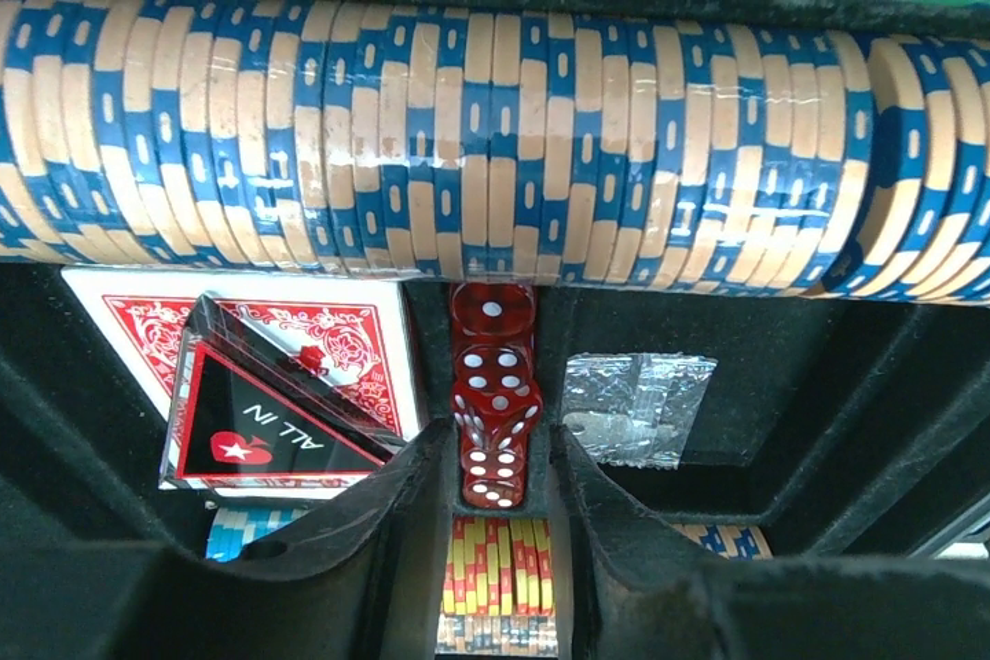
### which closer to fingertip, the red-backed card at <367, 344> or the black case at <835, 371>
Answer in a sentence.
I'd say the red-backed card.

### Tell me how far the end effector's fingertips are from the black triangular marker at <264, 426>. Answer in a sentence.
Distance is 5.5 cm.

